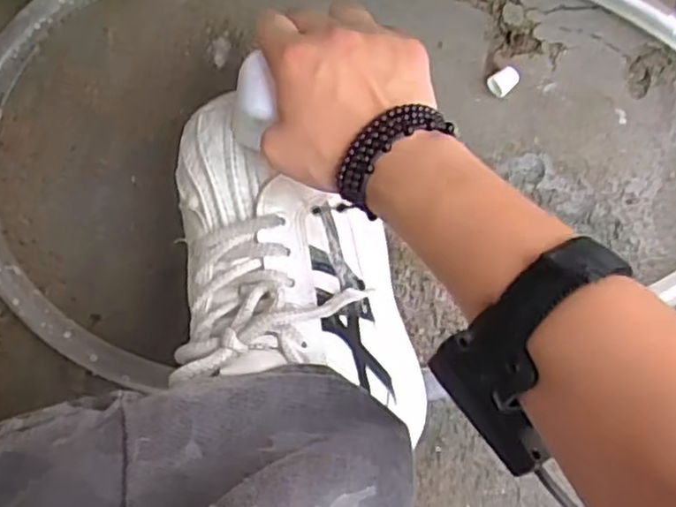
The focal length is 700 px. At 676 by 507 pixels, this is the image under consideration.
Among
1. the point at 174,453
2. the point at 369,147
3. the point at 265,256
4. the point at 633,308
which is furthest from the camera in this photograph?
the point at 265,256

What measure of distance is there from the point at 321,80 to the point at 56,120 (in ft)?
0.790

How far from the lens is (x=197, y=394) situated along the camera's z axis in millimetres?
318

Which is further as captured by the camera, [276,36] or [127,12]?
[127,12]

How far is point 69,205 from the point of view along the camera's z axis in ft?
1.647

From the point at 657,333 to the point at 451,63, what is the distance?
0.337m

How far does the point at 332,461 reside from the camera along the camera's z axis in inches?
11.08

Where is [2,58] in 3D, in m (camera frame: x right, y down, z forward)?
(-0.220, -0.128, 0.476)

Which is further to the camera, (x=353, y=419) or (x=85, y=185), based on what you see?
(x=85, y=185)

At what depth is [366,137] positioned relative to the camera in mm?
337

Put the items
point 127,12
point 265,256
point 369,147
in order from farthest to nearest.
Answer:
point 127,12, point 265,256, point 369,147

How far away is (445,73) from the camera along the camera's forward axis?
0.525 m

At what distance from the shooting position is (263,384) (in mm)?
337

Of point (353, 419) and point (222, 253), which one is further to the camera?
point (222, 253)

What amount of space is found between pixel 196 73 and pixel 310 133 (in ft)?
0.625

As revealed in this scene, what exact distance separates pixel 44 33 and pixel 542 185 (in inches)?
14.45

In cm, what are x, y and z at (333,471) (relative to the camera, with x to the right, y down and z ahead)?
(-0.2, 8.6, 27.9)

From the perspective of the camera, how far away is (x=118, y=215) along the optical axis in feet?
1.653

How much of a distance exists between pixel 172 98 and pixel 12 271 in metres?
0.159

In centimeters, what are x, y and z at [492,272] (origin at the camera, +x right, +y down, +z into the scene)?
(6.2, 0.8, 28.0)

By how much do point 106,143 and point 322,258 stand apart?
194 mm

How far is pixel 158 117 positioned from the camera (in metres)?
0.506

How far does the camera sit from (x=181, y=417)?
1.007ft
